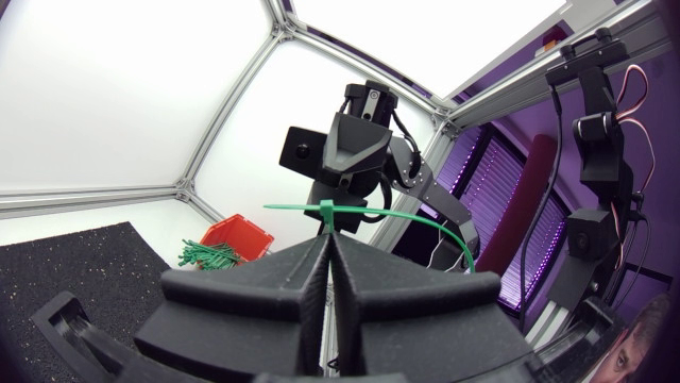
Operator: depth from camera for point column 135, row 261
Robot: approximately 14.2 inches
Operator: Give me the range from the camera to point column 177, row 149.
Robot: approximately 27.9 inches
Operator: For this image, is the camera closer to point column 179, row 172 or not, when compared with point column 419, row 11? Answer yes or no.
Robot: no
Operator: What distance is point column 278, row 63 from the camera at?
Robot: approximately 32.2 inches
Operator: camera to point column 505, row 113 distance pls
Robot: approximately 19.5 inches
